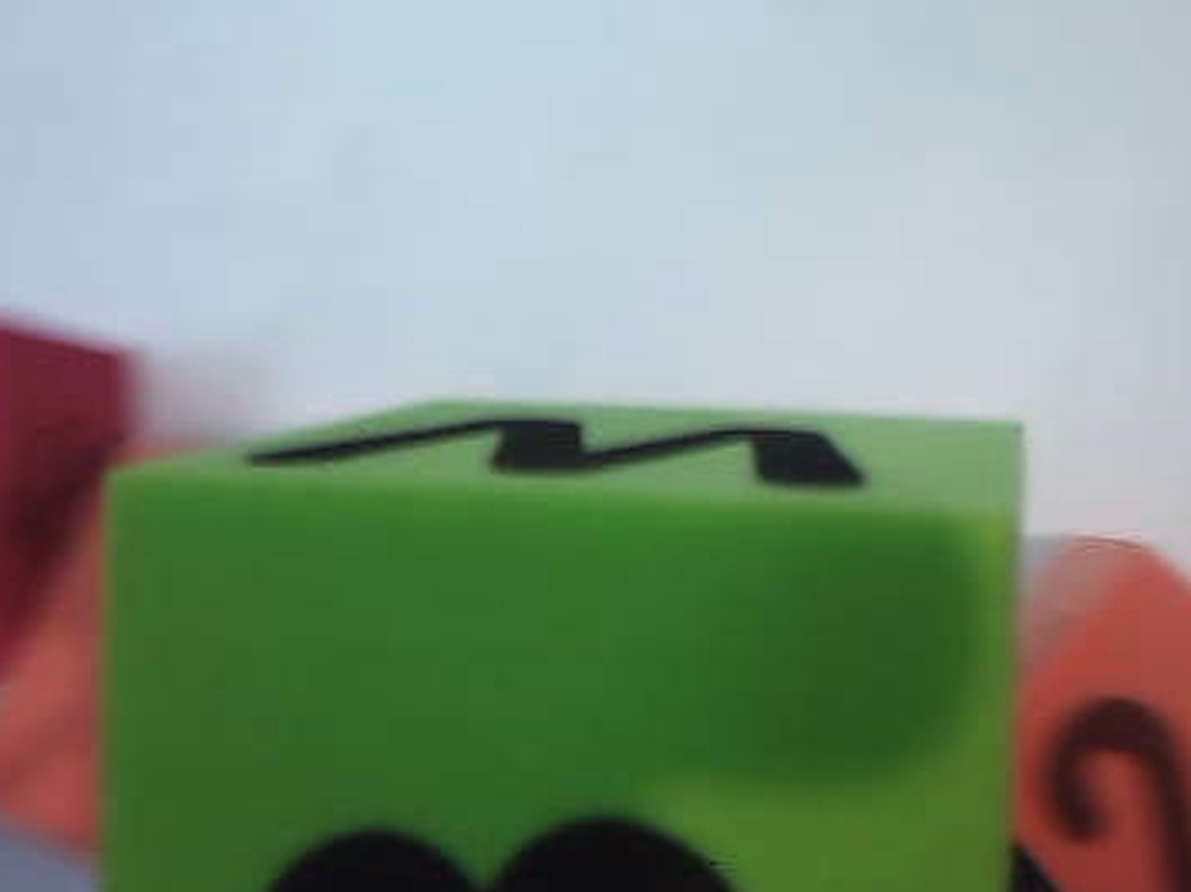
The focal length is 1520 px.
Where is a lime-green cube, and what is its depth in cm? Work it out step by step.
Pixel: (563, 738)
Endpoints: (109, 747), (1007, 747)
Span in pixels = 1007 - 109 = 898 px
True span ~ 4.9 cm
Distance from the camera = focal length * true span / span in pixels = 1520 * 4.9 / 898 = 8.3 cm
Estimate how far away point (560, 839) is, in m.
0.080
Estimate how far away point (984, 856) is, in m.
0.078
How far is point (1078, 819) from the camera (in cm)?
19.9
